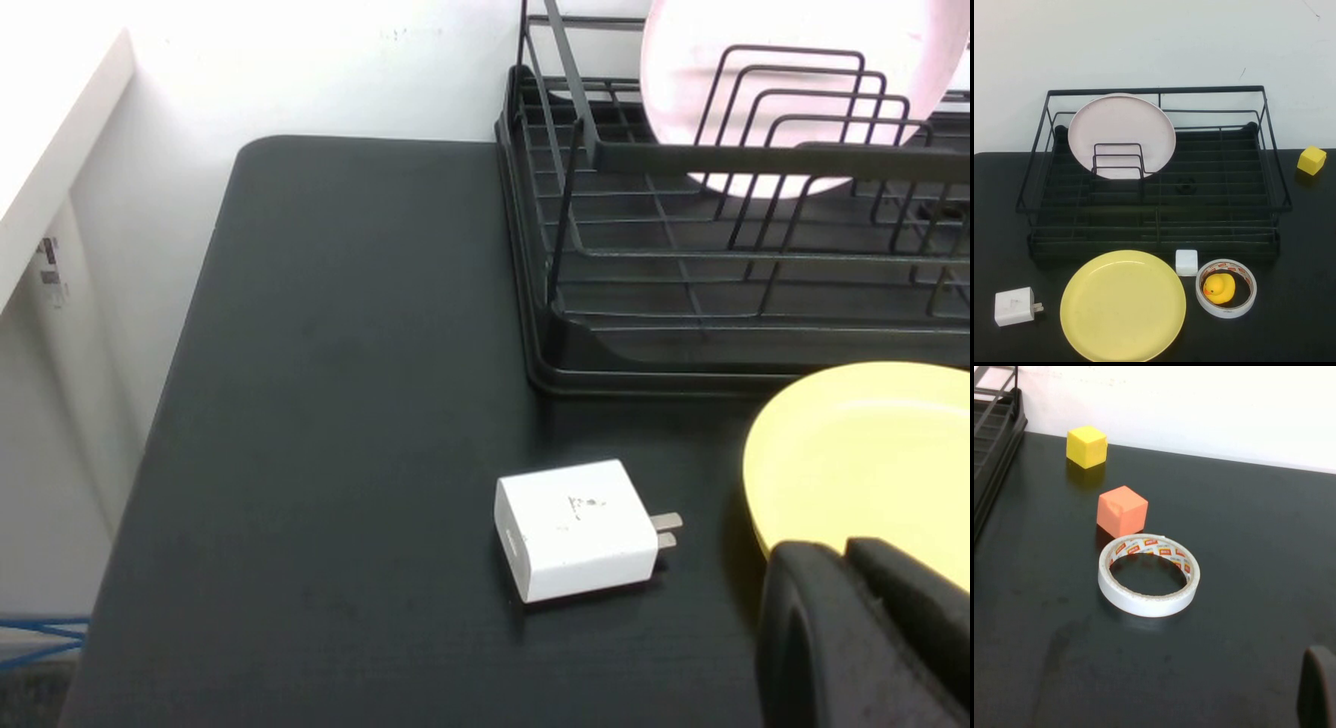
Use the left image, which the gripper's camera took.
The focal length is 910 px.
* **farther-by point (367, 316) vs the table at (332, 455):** 90 mm
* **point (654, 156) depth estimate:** 396 mm
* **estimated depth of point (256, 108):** 757 mm
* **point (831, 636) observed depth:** 86 mm
